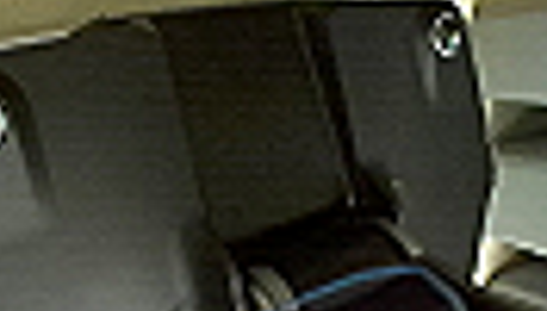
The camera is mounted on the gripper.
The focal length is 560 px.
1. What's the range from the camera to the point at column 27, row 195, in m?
0.498 meters
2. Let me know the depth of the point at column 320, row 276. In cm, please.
52.0 centimeters
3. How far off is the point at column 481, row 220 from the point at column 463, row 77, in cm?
19.9 centimeters
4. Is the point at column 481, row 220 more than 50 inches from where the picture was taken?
nope
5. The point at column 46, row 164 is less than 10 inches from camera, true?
nope
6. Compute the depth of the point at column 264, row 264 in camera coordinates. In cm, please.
53.9 centimeters
